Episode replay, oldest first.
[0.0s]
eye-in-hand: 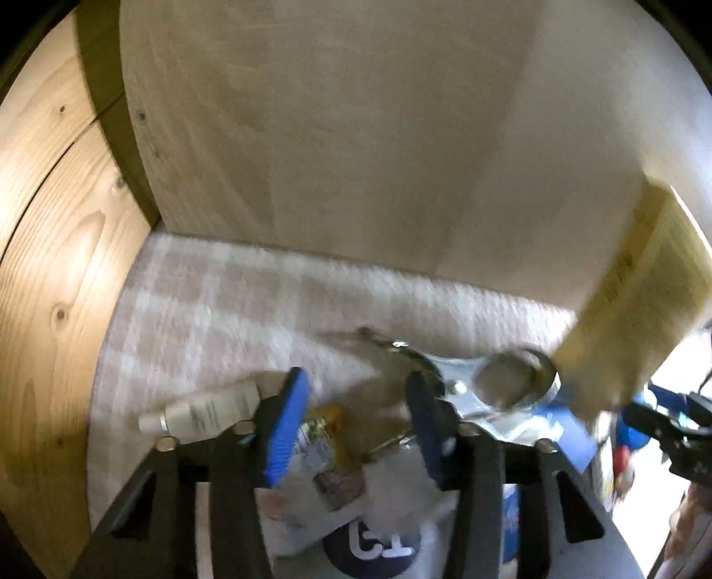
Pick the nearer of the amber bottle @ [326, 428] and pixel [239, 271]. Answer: amber bottle @ [326, 428]
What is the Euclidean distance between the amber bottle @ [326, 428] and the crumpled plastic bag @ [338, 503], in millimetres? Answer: 37
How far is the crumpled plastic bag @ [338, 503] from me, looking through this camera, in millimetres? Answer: 97
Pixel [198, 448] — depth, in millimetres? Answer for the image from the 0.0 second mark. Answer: 64
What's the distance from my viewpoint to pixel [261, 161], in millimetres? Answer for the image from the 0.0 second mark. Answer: 104
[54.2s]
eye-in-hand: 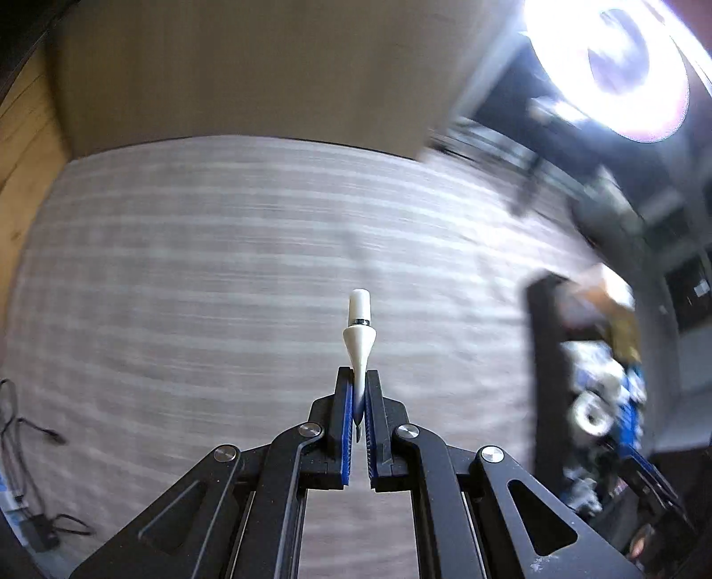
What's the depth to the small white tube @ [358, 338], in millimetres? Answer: 114
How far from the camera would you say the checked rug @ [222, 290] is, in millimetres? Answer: 213
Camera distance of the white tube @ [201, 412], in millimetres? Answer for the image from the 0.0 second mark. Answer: 103
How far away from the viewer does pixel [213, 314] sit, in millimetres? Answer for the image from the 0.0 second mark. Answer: 133
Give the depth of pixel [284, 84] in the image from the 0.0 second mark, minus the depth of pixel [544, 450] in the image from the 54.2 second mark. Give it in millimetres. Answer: -151
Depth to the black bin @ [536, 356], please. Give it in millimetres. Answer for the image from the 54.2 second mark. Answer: 269
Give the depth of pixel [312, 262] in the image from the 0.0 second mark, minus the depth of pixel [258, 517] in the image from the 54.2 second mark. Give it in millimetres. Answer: 106
